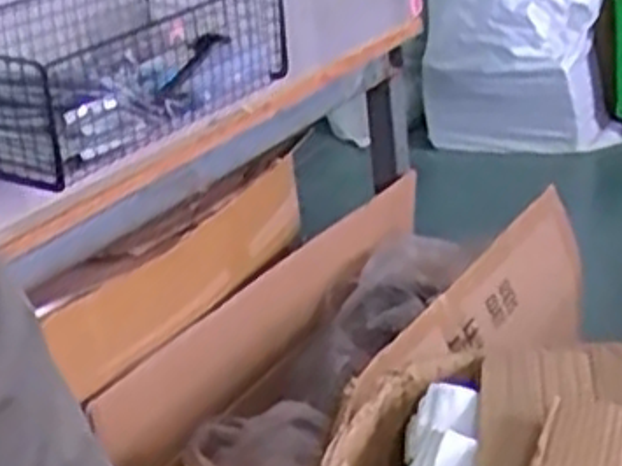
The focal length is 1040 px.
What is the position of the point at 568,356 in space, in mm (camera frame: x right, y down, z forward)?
(196, 94, 785)

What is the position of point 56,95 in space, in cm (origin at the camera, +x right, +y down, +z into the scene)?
(-15.9, -8.6, 66.5)

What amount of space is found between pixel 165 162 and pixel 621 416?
46.8cm

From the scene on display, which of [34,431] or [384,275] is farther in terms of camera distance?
[384,275]

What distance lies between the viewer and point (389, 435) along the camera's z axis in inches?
32.07

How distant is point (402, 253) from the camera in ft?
4.17

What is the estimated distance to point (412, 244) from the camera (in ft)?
4.19

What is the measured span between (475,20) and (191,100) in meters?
2.00

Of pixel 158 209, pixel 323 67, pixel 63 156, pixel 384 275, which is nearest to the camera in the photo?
pixel 63 156

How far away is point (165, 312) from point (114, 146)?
456 millimetres

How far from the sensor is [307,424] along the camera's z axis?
101.6 cm

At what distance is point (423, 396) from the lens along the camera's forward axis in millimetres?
797

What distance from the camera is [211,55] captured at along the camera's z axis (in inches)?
32.86

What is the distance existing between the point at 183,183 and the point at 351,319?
0.32 m

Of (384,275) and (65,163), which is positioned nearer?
(65,163)

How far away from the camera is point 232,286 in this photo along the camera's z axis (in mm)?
1133

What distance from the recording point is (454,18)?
2.68 m

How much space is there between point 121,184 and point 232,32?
0.636 feet

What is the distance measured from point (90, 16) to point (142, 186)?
16.7cm

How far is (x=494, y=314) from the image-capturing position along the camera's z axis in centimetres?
112.2

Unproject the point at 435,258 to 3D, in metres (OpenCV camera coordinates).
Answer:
(0.150, 0.031, 1.258)

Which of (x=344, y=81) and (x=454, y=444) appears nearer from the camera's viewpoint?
(x=454, y=444)

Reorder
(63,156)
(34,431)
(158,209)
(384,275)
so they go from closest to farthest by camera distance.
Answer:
(34,431)
(63,156)
(158,209)
(384,275)
